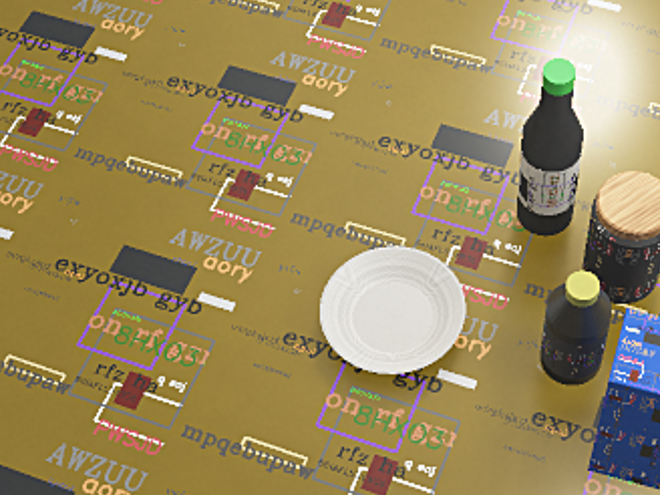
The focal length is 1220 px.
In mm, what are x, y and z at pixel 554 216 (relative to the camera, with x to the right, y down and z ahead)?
(231, -32, 1246)

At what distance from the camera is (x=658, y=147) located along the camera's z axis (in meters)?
1.32

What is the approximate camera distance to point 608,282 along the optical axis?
119.2 cm

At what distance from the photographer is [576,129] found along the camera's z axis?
115.3 cm

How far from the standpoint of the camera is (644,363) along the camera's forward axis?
0.98 metres

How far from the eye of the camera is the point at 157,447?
1190 millimetres

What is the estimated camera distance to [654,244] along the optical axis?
1.13m

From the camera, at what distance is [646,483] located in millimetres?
1114

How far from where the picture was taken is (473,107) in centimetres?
137.6

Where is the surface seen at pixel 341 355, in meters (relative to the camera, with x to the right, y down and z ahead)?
(0.011, 0.106, 1.200)

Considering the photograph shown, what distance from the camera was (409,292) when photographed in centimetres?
125.1
